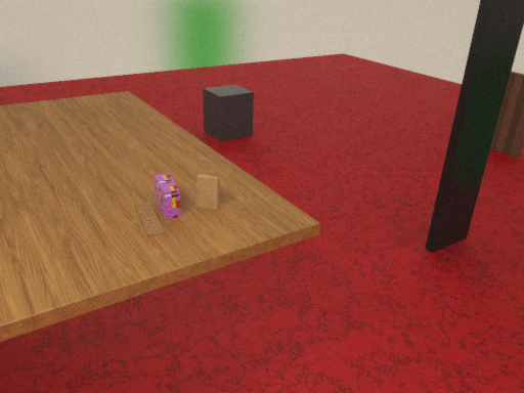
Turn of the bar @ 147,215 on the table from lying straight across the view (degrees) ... 66
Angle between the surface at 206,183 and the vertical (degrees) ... 1
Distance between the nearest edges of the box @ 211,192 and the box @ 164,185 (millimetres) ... 44
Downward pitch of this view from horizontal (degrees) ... 27
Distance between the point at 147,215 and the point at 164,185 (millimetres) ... 68
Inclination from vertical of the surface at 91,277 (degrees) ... 90
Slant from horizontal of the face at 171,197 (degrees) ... 89
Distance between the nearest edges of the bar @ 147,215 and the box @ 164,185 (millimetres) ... 15
